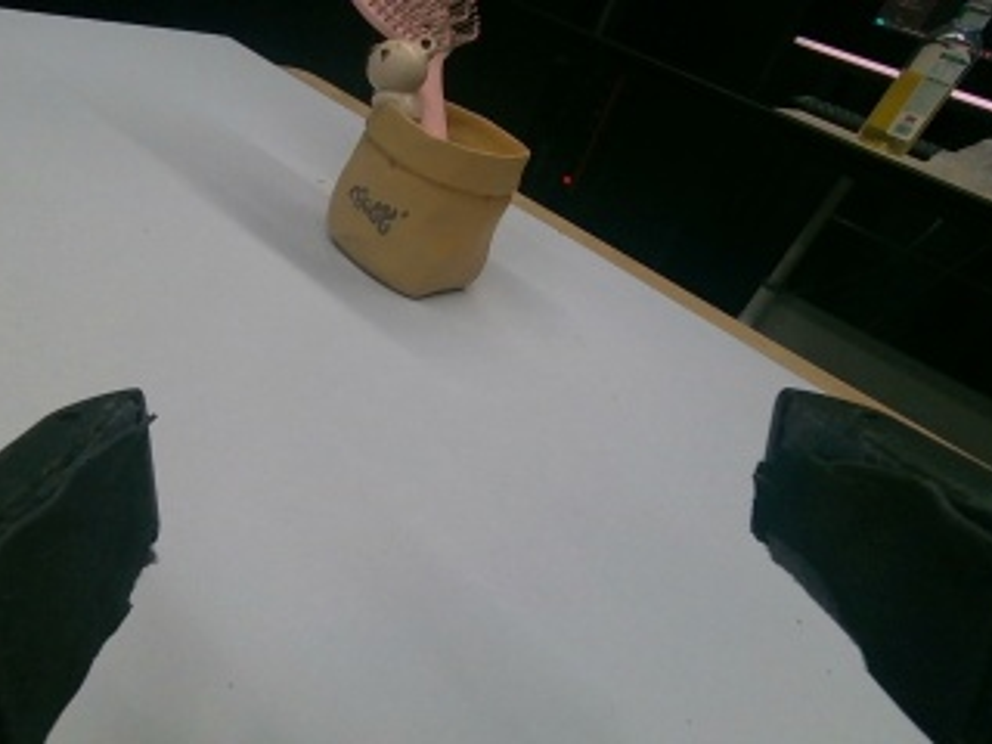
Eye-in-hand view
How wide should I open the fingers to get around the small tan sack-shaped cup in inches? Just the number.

3.0

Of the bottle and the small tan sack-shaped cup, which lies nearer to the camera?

small tan sack-shaped cup

